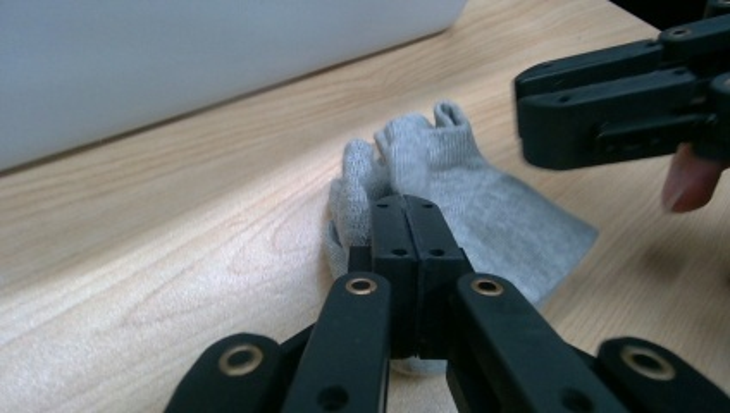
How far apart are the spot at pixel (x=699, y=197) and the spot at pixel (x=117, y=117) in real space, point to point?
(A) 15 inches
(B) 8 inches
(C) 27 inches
(B) 8 inches
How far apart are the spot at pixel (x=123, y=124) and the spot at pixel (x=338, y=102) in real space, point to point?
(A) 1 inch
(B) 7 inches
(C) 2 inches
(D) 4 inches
(D) 4 inches
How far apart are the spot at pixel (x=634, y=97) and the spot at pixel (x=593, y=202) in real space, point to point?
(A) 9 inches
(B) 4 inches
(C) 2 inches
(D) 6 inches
(B) 4 inches
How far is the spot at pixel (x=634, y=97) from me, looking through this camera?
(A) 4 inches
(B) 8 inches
(A) 4 inches
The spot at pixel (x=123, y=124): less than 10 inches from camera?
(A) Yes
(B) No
(A) Yes
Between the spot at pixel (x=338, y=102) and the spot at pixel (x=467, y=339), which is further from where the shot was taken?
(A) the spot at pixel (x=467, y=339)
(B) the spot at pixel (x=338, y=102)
(B) the spot at pixel (x=338, y=102)
